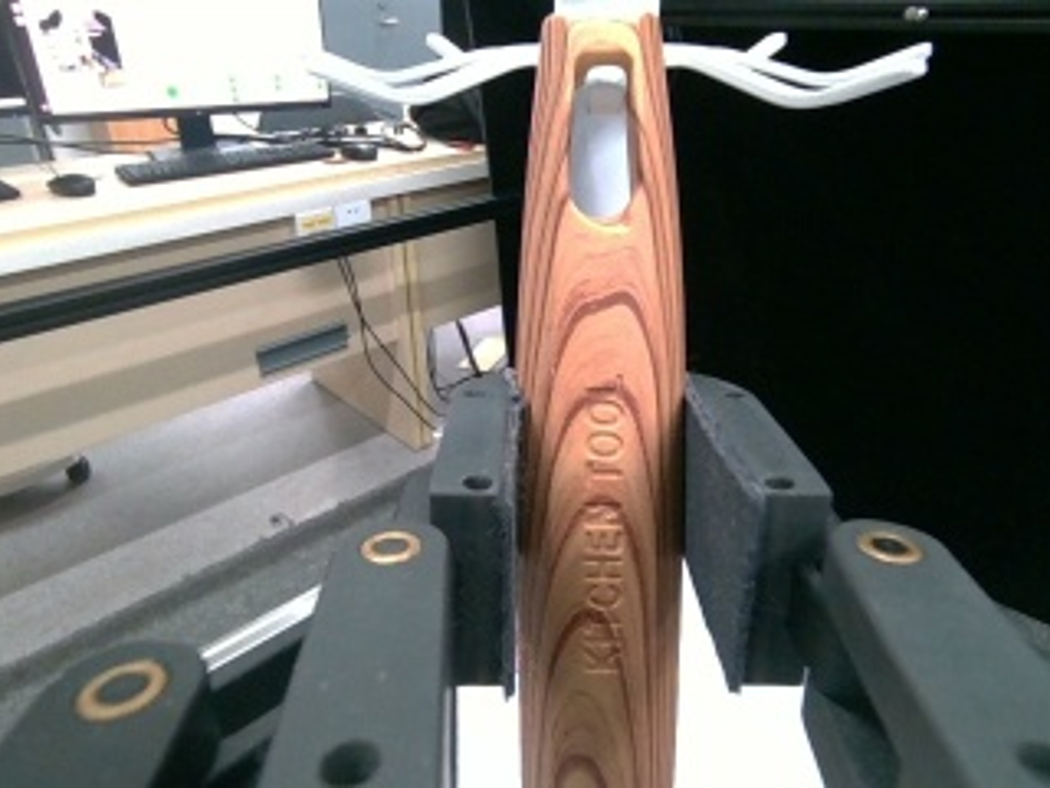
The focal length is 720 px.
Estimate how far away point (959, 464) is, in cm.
103.6
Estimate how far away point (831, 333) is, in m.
1.110
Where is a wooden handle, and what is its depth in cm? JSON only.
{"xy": [602, 408], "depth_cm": 9.6}
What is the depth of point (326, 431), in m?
1.891
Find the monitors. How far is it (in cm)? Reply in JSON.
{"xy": [165, 50], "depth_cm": 141.1}
